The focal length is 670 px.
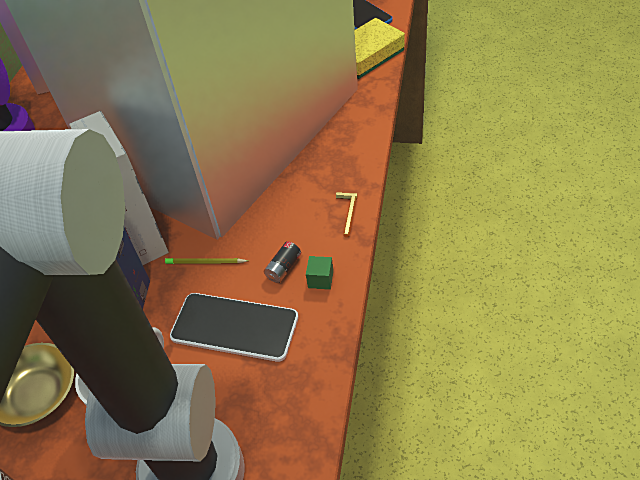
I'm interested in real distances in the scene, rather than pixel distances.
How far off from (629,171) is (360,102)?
107.6 cm

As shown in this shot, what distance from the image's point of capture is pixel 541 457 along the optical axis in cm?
134.0

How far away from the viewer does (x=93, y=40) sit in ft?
2.378

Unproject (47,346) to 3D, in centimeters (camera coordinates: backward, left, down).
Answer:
(-78.9, 32.2, 12.6)

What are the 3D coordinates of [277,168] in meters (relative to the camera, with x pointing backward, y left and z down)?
(-0.960, 0.061, -0.103)

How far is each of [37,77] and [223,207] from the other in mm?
482

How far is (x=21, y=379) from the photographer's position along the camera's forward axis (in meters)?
0.787

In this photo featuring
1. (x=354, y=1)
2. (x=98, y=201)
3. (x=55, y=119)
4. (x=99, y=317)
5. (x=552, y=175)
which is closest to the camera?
(x=98, y=201)

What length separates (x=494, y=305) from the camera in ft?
5.170

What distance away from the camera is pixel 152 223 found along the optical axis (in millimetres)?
846

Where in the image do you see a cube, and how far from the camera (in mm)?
(319,272), 817 mm

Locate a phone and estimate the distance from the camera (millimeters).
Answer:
(235, 326), 803 millimeters

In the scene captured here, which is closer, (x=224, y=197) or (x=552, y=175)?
(x=224, y=197)

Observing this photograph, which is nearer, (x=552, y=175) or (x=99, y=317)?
(x=99, y=317)

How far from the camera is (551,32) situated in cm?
223.2

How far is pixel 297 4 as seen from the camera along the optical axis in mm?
846

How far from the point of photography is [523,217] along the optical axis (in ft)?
5.700

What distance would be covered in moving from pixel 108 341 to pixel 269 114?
0.508 meters

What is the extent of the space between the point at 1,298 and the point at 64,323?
74 mm
